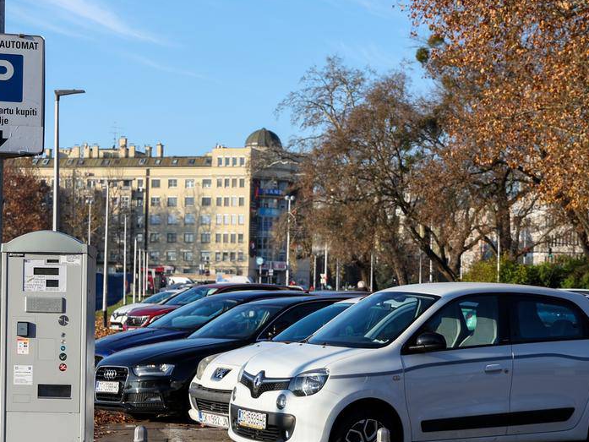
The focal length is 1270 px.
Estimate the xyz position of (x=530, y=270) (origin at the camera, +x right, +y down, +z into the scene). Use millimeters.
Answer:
(11214, 2388, 61010)

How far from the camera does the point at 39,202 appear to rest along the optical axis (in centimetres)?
7625

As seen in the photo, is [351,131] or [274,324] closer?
[274,324]

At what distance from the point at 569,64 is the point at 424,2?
3.64 m

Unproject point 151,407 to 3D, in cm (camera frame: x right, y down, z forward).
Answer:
(-170, 222, 1499)

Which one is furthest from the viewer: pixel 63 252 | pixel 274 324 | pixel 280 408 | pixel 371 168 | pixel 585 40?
pixel 371 168

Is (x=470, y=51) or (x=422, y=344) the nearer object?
(x=422, y=344)

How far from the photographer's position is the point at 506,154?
139 feet

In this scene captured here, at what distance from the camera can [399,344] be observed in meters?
11.2

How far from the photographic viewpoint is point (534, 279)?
6025 cm

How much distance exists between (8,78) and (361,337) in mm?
5030

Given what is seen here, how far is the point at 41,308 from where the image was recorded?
23.9ft

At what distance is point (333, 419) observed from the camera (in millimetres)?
10716

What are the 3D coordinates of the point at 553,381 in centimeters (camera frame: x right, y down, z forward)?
(241, 150, 1191)

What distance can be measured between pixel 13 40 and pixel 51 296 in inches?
64.8

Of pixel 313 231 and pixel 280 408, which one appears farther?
pixel 313 231

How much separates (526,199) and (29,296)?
160ft

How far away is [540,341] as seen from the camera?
12.0 m

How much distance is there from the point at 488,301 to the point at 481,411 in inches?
42.2

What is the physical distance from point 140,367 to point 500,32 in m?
15.5

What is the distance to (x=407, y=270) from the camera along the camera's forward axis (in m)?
68.0

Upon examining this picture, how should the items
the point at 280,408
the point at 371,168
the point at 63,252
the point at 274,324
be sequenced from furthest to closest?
the point at 371,168, the point at 274,324, the point at 280,408, the point at 63,252

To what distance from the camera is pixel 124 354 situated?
15526mm
